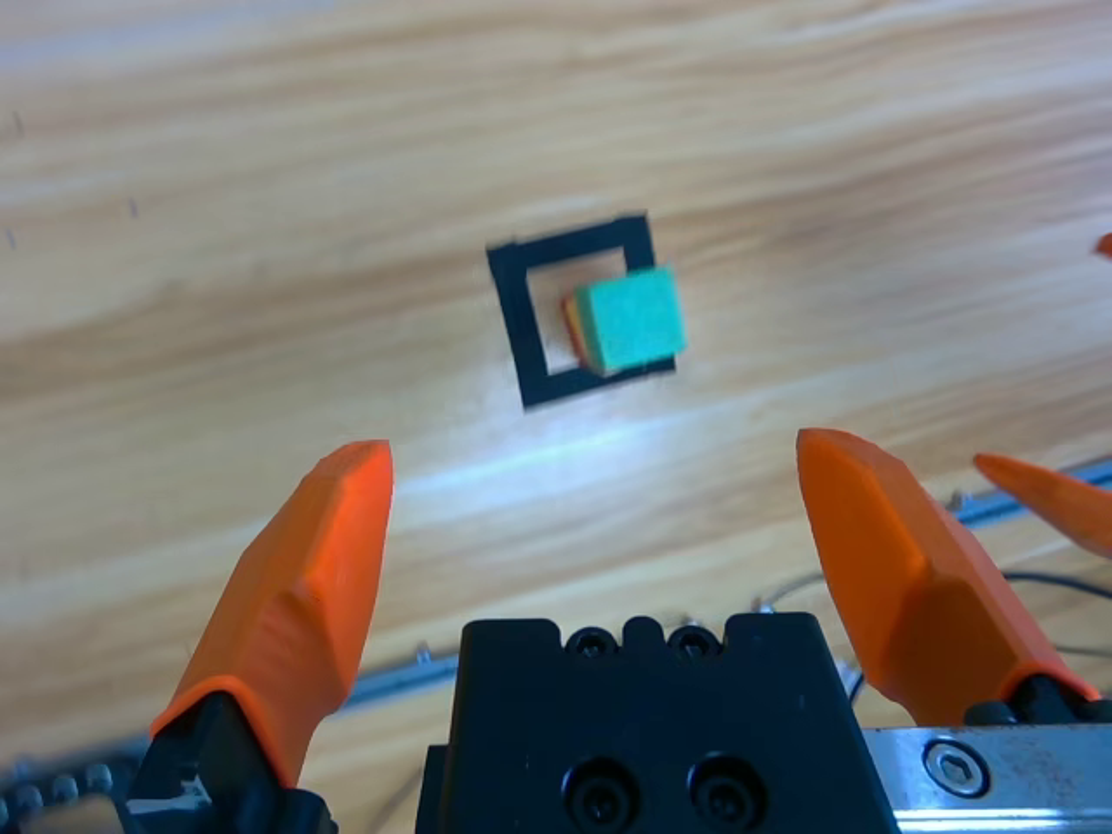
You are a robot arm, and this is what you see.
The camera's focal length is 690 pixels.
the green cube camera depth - 0.351 metres.
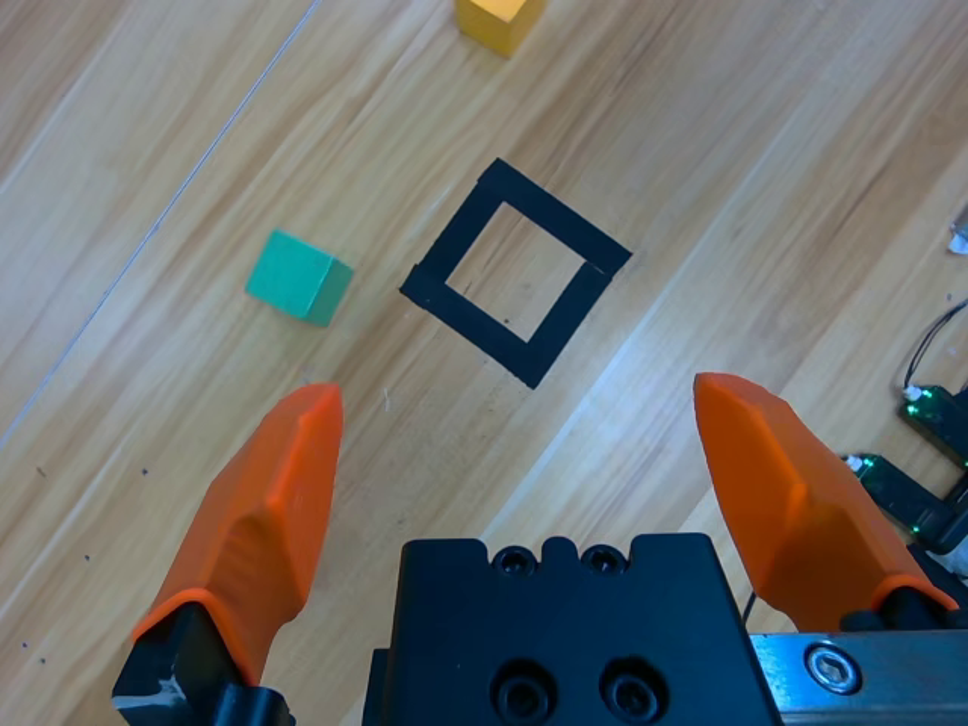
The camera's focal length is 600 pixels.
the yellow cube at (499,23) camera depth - 0.335 metres.
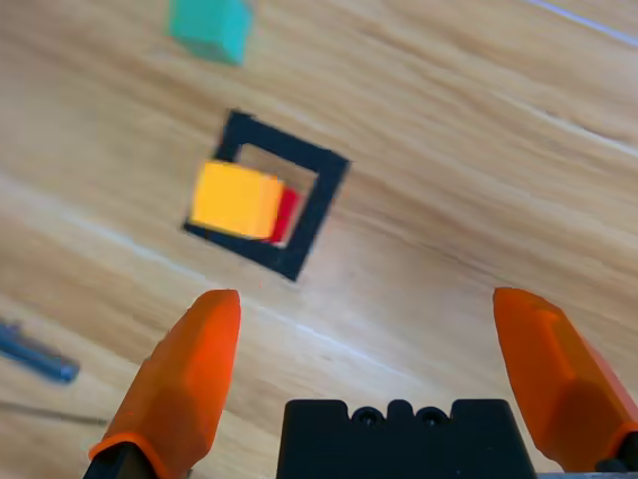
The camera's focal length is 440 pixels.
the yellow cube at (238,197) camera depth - 0.264 metres.
